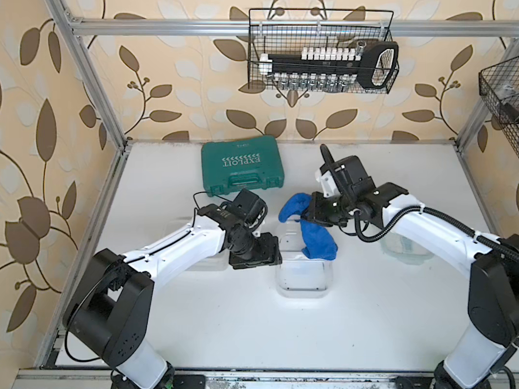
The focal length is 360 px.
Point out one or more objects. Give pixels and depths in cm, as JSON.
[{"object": "green plastic tool case", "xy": [247, 164], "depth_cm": 110.2}]
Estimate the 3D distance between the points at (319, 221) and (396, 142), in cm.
63.5
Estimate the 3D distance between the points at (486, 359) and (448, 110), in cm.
83.0
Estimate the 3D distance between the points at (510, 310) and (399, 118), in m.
0.818
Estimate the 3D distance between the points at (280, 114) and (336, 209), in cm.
51.9
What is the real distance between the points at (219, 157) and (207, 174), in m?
0.069
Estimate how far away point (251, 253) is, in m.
0.757
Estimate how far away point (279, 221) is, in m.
0.886
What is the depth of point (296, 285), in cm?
90.1
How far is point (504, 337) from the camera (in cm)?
47.3
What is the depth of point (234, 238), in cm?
65.1
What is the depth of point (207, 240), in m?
0.585
